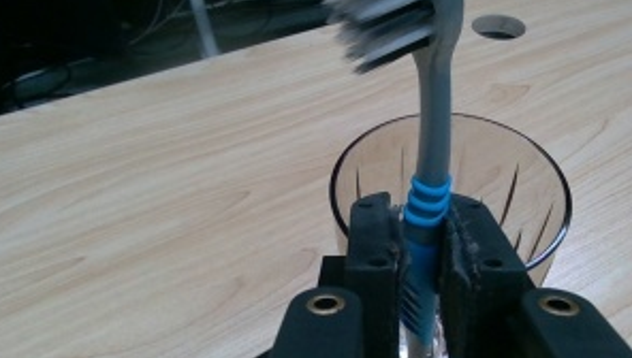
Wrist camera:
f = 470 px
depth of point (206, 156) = 13 in
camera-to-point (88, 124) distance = 14 in
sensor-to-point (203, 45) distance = 64 in
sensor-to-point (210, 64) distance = 16 in
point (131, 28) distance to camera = 71 in
